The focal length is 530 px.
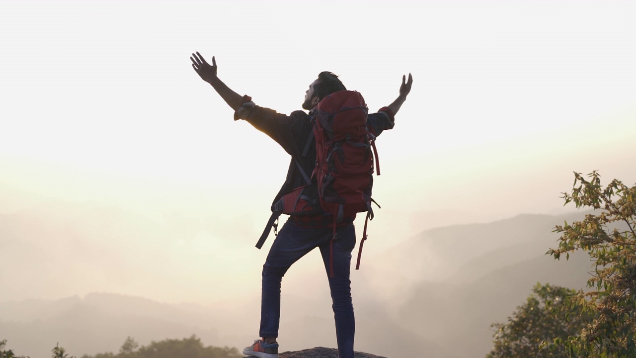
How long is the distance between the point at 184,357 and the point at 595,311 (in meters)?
54.9

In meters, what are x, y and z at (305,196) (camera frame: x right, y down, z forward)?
(-0.11, 0.16, 4.72)

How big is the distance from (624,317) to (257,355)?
6.29m

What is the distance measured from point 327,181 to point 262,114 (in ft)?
2.69

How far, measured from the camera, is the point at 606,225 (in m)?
9.88

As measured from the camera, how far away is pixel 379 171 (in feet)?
15.7

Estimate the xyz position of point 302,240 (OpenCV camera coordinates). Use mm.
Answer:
(-140, 565, 4879)

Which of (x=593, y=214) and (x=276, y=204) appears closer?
(x=276, y=204)

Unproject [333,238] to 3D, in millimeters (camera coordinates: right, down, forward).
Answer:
(141, 535, 4770)

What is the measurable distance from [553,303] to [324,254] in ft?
23.9

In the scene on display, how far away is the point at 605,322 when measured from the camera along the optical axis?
8.45 m

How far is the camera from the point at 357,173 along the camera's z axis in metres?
4.62

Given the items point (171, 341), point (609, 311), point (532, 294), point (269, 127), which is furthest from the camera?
point (171, 341)

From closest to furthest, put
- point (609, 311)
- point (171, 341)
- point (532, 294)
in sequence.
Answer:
point (609, 311), point (532, 294), point (171, 341)

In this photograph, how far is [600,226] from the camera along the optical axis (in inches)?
383

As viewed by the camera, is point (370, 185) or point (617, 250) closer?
point (370, 185)

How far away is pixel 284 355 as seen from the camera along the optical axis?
20.3 ft

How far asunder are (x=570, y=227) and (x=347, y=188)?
6978 millimetres

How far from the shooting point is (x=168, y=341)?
6244cm

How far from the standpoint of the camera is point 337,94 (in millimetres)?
4695

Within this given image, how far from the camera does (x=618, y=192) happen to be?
9992mm

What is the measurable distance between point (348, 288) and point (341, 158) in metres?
1.24
